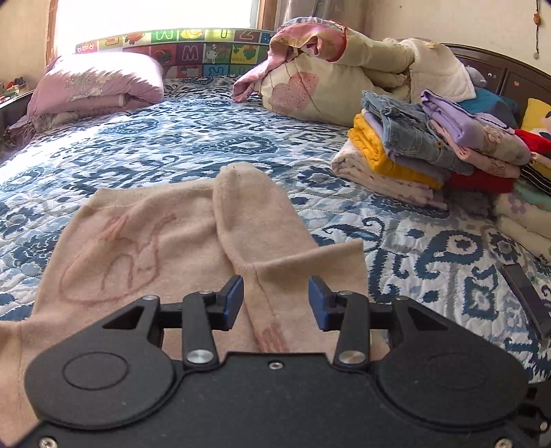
[request] I need to know which is nearer the camera, the surface at 219,228 or the surface at 489,213.
[reply] The surface at 219,228 is nearer.
[request] distance camera the blue patterned bedspread located at 172,145
[reply] That's 566 mm.
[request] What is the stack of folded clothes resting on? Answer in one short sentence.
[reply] The stack of folded clothes is resting on the bed.
[request] Pick the nearer of the surface at 320,347 and the surface at 85,213.
[reply] The surface at 320,347 is closest.
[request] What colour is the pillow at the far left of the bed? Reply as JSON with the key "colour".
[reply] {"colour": "pink"}
[request] Tell me whether the surface at 208,19 is closer to the camera than the surface at 250,92.
[reply] No
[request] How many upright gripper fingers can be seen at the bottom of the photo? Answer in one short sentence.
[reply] There are two upright gripper fingers.
